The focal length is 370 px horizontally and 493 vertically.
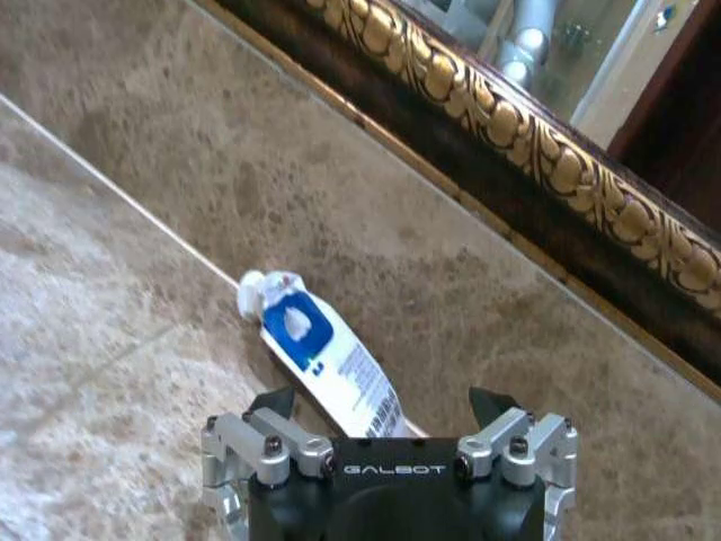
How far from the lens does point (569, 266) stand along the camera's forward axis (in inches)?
8.71

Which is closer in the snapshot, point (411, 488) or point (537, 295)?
point (411, 488)

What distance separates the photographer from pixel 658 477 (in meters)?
0.237

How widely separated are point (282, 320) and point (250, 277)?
0.138 feet

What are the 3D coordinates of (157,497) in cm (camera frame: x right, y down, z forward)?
(-9.3, 7.4, 16.3)

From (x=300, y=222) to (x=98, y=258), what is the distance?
0.425ft

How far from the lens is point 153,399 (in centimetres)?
19.1

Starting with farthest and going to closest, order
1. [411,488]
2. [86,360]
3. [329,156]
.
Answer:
[329,156]
[86,360]
[411,488]

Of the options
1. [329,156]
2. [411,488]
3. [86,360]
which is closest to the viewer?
[411,488]

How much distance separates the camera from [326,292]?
0.865ft

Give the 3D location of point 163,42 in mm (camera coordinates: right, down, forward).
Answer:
(-135, -120, 246)

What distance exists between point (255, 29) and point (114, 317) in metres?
0.156

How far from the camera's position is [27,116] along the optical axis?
0.947 feet

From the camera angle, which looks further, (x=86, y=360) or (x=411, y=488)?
(x=86, y=360)

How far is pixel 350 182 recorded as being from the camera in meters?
0.239

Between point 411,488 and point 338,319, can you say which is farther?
point 338,319

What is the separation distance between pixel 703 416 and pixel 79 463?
13.23 inches

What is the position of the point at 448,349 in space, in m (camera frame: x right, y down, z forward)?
(0.059, 0.037, 0.252)

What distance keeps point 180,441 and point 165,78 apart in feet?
0.607

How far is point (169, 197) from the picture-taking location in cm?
27.6

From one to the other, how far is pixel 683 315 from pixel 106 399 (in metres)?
0.311

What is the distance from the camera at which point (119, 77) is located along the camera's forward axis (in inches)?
10.26

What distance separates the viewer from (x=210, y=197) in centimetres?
26.8
